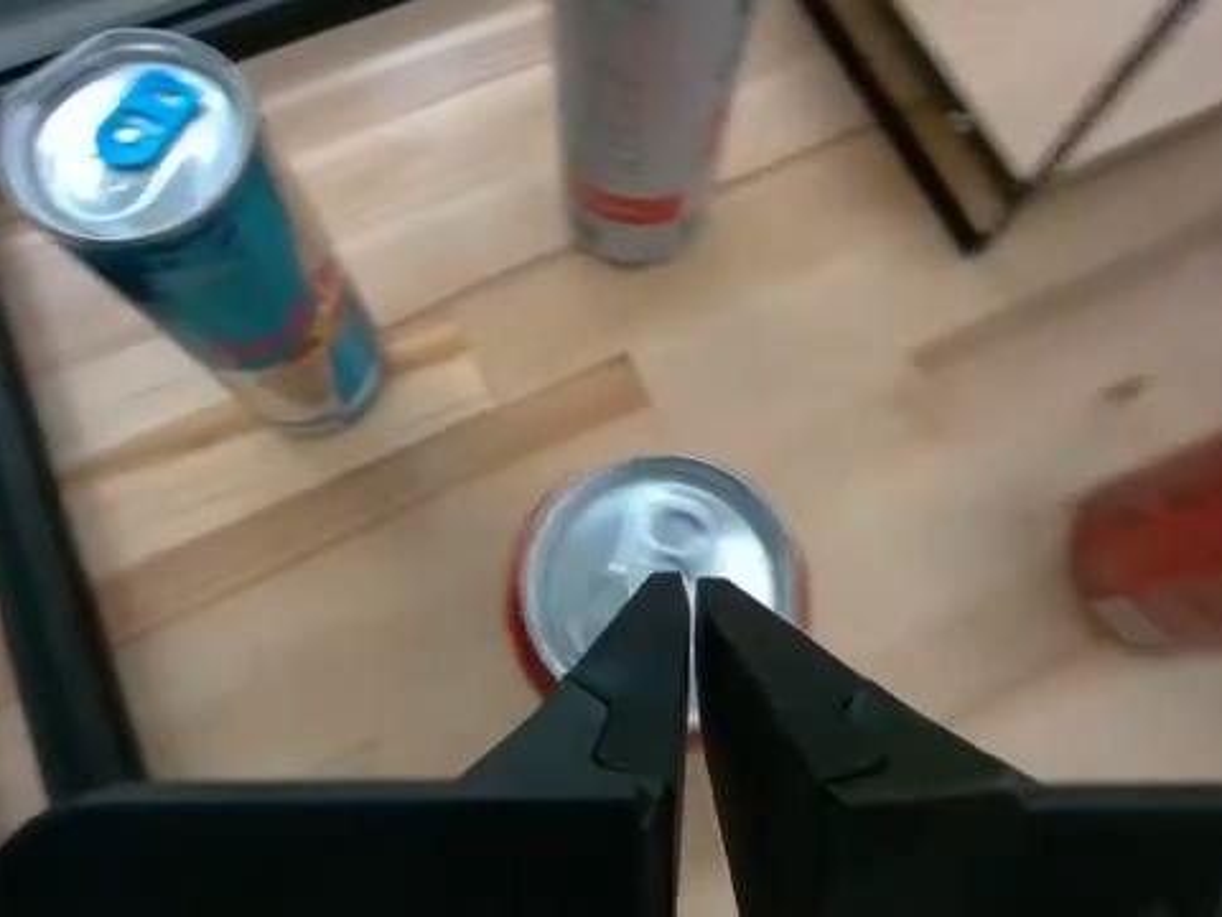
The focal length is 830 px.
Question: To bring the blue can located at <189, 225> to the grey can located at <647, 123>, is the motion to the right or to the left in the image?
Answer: Right

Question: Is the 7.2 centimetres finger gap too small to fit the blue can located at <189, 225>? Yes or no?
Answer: No

